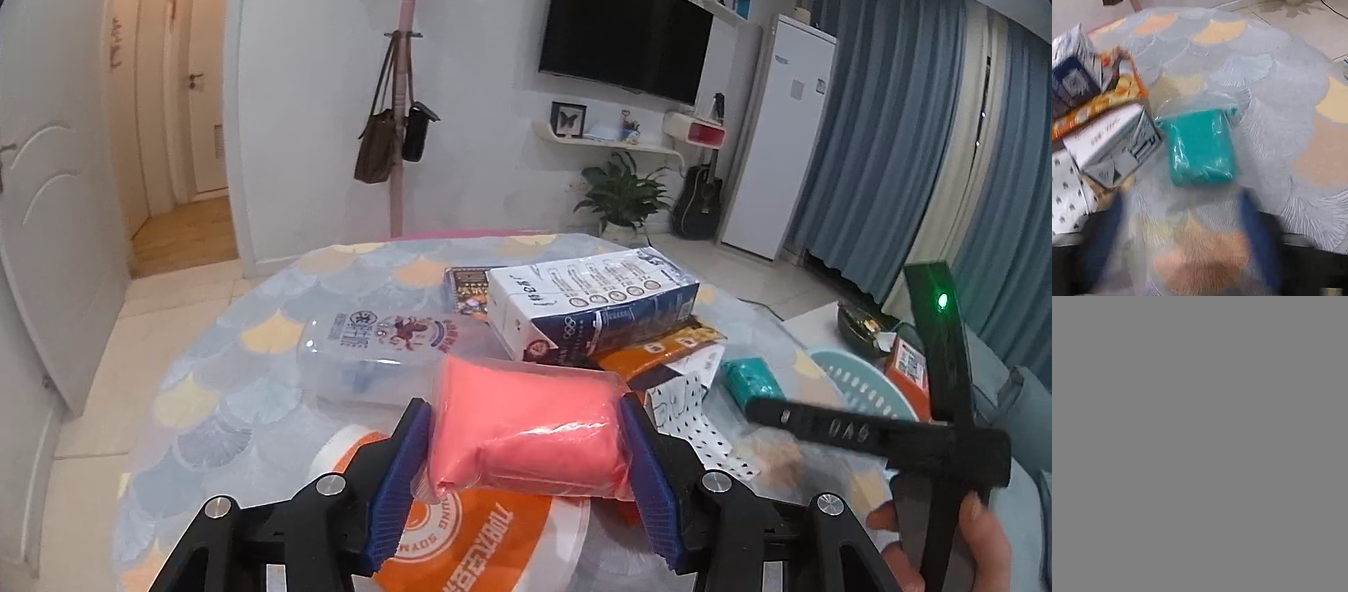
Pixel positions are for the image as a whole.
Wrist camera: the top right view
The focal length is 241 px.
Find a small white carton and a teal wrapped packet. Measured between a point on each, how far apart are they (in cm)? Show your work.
Small white carton: at (1116, 147), depth ≈ 15.0 cm
Teal wrapped packet: at (1201, 150), depth ≈ 13.1 cm
Difference in the image plane ≈ 5.3 cm
Depth difference = 15.0 - 13.1 = 1.9 cm
Distance = sqrt(difference in the image plane^2 + depth difference^2) = sqrt(5.3^2 + 1.9^2) = 5.6 cm
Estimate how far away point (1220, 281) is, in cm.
11.3
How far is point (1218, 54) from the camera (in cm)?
21.4
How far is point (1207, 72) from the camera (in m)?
0.206
